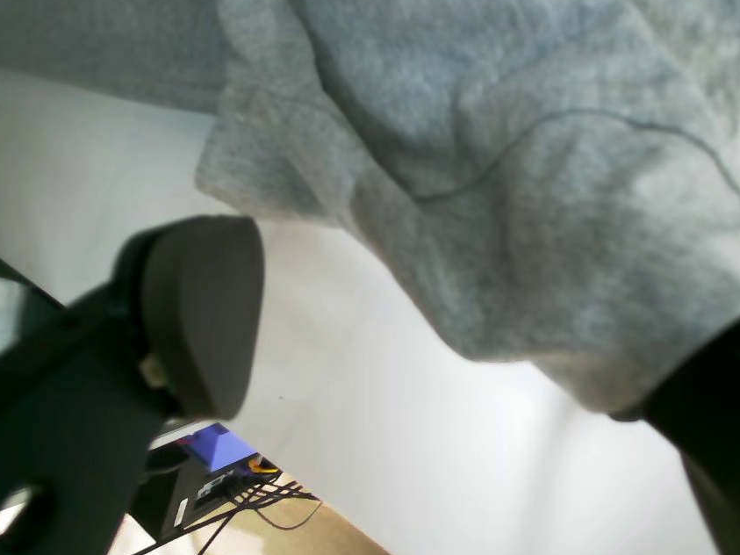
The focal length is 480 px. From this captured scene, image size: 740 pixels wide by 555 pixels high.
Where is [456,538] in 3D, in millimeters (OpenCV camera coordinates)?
(36, 109, 198)

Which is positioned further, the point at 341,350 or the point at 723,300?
the point at 341,350

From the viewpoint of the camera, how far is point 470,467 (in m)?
0.192

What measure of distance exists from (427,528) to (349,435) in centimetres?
5.2

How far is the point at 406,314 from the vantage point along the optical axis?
20.1cm

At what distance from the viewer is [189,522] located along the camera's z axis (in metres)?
0.821

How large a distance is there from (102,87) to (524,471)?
27.2 centimetres

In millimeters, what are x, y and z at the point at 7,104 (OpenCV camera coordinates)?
(-242, -116, 342)

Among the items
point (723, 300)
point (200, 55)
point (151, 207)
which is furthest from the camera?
point (151, 207)

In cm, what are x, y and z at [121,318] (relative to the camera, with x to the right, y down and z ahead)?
(-3.7, 0.6, 7.7)

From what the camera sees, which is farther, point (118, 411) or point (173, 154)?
point (173, 154)

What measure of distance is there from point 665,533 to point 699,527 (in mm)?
11

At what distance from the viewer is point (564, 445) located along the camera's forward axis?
0.172m

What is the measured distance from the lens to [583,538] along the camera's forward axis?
17.1cm

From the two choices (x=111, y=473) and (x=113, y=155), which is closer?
(x=111, y=473)

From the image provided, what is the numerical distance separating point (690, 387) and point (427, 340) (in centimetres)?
13.4

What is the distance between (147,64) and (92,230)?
0.133 metres

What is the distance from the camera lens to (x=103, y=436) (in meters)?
0.074

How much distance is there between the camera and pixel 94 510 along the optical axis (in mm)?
72

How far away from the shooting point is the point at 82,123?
30.2cm

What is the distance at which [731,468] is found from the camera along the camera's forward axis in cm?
6.1

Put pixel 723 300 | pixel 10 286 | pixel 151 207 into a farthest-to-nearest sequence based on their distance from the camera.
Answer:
pixel 10 286 > pixel 151 207 > pixel 723 300

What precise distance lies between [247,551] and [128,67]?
1.258 metres
